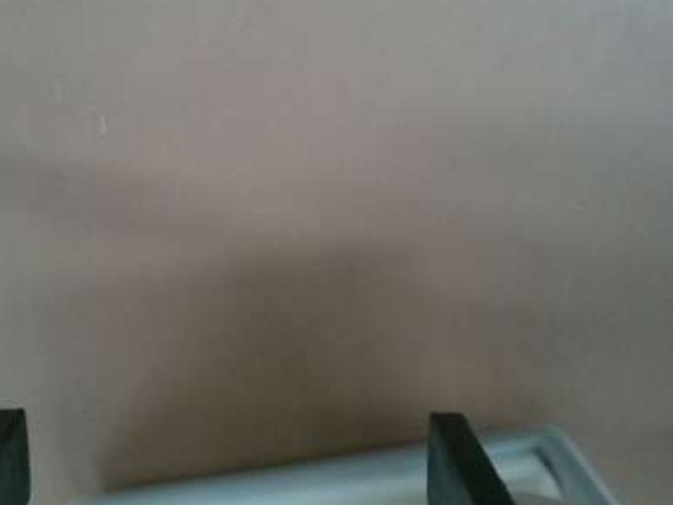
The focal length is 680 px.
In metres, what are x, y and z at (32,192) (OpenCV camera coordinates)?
(-0.149, -0.029, 0.318)

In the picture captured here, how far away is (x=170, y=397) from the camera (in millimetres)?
373

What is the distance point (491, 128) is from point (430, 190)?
0.136 feet

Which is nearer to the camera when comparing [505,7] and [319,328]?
[505,7]

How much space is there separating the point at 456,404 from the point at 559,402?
59 mm

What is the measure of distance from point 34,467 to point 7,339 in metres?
0.084

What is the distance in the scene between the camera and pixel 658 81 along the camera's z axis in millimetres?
331

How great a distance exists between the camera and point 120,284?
343mm

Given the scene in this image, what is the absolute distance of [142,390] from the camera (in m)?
0.369

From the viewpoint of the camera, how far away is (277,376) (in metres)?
0.374

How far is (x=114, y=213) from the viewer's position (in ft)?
1.073

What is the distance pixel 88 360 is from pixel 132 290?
0.049m

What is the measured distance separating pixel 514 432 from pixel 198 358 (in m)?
0.183

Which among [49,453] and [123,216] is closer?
[123,216]

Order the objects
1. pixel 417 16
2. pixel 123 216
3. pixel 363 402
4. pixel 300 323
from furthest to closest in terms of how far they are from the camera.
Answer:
pixel 363 402
pixel 300 323
pixel 123 216
pixel 417 16

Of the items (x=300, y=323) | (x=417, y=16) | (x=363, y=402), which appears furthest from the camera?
(x=363, y=402)

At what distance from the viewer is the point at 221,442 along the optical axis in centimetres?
38.8

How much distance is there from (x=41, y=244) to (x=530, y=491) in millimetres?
287

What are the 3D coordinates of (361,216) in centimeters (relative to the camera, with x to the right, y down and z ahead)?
(1.2, -1.8, 34.2)

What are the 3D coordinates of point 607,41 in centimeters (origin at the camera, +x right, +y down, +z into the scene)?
(12.5, -9.8, 32.0)

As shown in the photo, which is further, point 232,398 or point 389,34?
point 232,398

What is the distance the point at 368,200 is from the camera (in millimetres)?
339

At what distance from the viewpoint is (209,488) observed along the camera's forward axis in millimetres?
388
